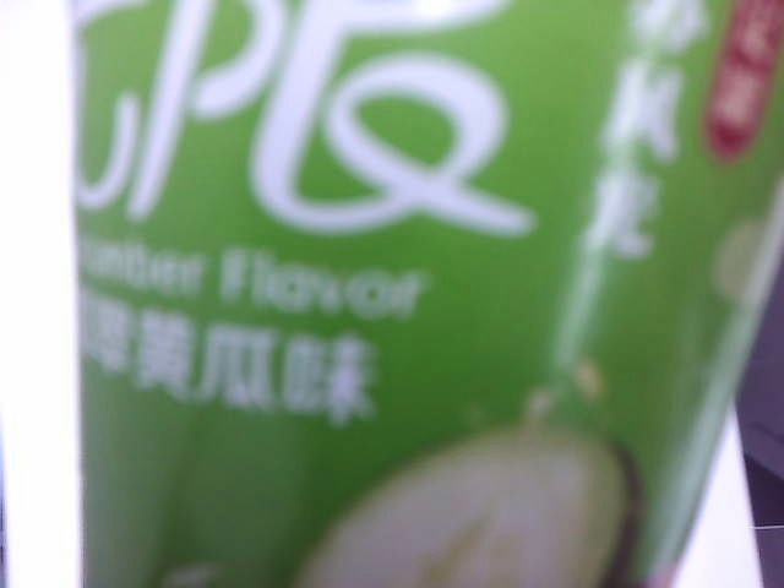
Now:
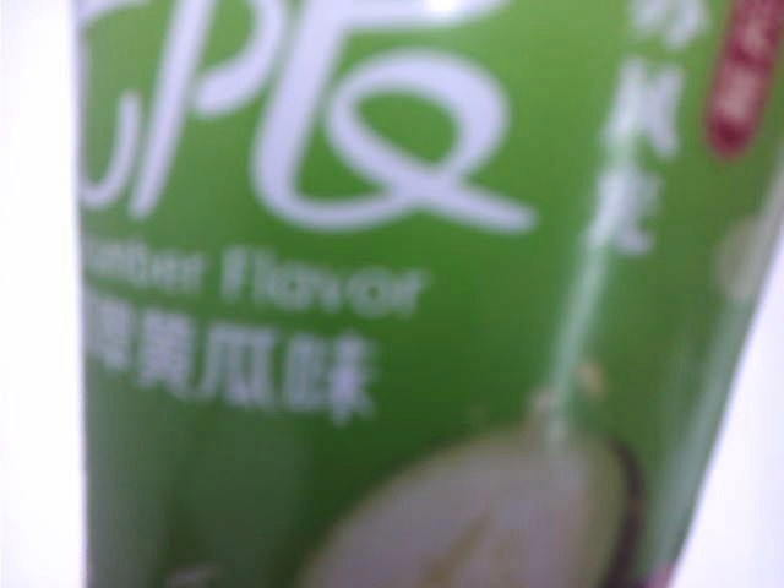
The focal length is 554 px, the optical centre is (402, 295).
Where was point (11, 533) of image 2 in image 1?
out of view
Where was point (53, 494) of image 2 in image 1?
out of view
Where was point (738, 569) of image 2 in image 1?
out of view
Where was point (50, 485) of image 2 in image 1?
out of view
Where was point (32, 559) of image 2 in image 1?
out of view
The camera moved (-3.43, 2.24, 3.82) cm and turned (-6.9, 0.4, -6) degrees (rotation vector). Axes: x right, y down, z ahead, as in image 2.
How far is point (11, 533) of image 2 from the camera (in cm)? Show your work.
Match in image 1: out of view, so can't triangulate
Depth by eye ≈ 32.9 cm
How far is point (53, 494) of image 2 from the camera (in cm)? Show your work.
Match in image 1: out of view, so can't triangulate
Depth by eye ≈ 32.6 cm
